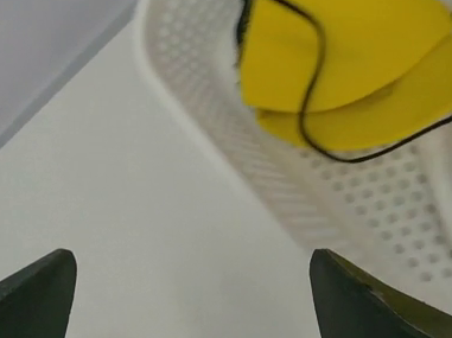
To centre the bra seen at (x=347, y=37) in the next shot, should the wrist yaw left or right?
Right.

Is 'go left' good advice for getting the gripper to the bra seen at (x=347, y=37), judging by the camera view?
No.

